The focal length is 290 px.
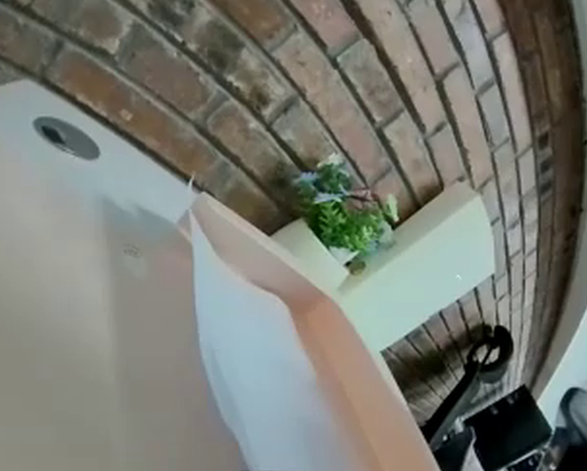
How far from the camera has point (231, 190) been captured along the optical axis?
16.11 inches

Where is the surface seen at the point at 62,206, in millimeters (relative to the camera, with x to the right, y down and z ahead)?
(-145, -27, 159)

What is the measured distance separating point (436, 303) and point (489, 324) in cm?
52.3

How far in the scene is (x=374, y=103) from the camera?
409 mm

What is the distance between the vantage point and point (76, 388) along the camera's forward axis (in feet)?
0.278

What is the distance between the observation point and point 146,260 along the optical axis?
0.620 feet

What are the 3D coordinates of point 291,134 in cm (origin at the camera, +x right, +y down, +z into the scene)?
(-0.1, -13.3, 39.8)

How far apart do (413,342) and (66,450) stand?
0.892 meters

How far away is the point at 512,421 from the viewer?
52.66 inches

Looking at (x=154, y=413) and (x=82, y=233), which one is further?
(x=82, y=233)

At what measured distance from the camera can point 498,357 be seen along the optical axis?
2.553 feet

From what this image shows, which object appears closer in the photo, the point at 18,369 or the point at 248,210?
the point at 18,369

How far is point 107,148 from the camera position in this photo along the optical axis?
0.893 feet

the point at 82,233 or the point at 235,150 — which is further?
the point at 235,150

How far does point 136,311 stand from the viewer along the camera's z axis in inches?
5.73

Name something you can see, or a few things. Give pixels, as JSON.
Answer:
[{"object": "brick wall", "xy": [258, 18]}]

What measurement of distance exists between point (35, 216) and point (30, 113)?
149 mm

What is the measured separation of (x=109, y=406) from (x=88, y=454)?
2.4cm
